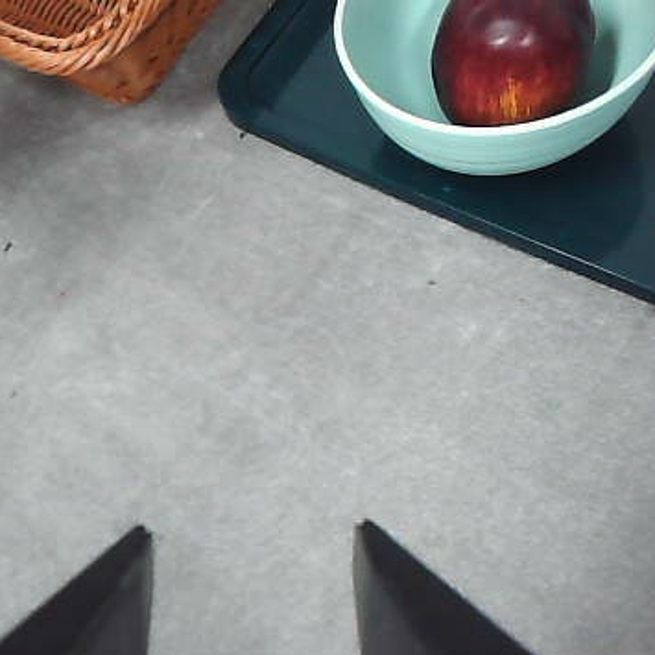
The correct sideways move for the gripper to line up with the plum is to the right.
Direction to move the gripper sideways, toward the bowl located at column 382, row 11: right.
